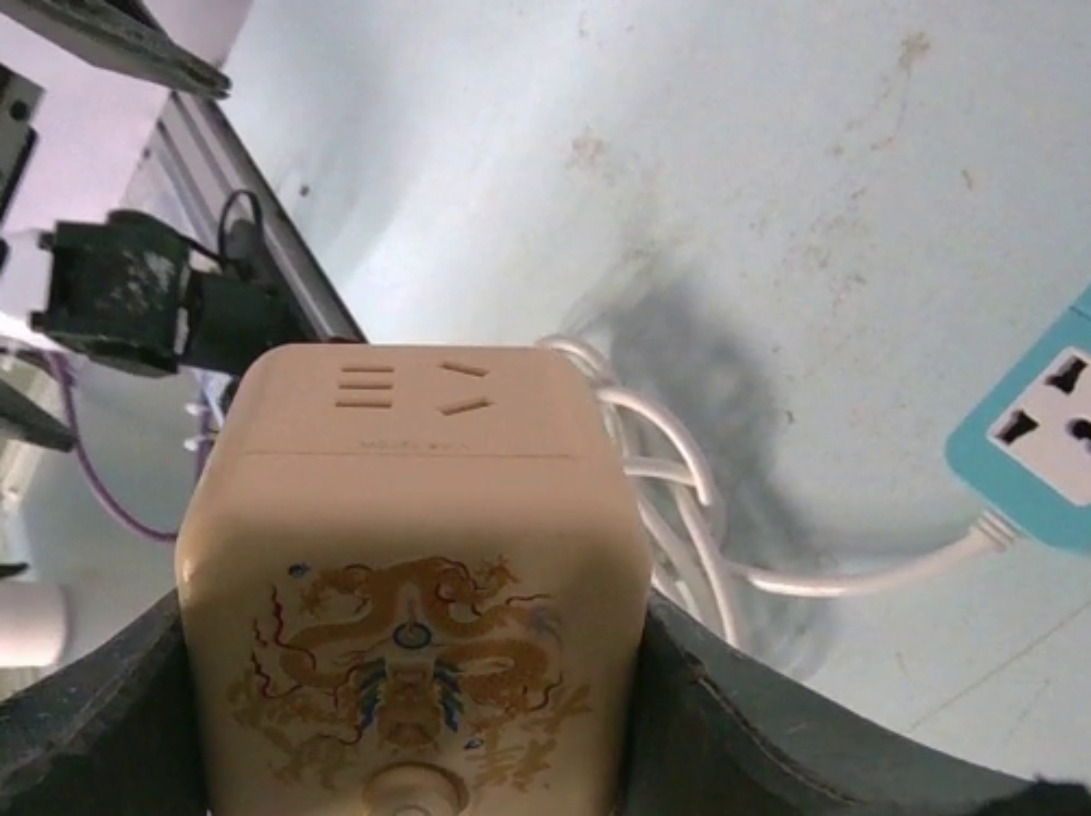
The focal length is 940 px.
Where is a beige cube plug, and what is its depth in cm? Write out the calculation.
Pixel: (414, 547)
Edges: (181, 597), (645, 602)
Apparent span = √((645 - 181)² + (602 - 597)²) = 464 px
True span ≈ 5.4 cm
Depth = focal length · true span / apparent span = 940 · 5.4 / 464 = 10.9 cm
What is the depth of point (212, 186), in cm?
73.1
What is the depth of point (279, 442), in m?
0.118
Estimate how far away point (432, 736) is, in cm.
11.7
